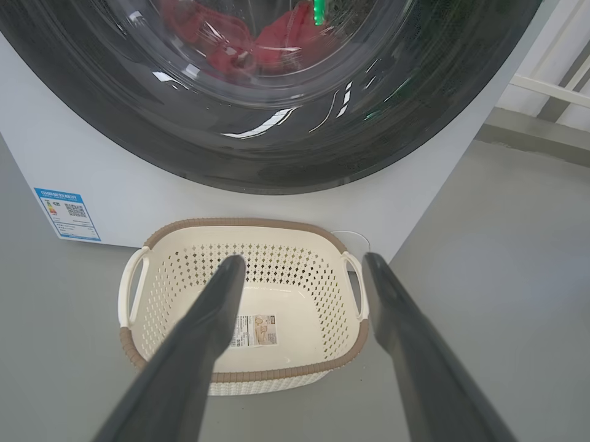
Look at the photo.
The z-distance from the camera to the washing machine located at (20, 147) is 369 millimetres.
Between the red clothes located at (278, 46) and the washing machine located at (20, 147), the distance is 345 millimetres.
Along the camera's viewing axis, point (109, 332) is 429 millimetres out.
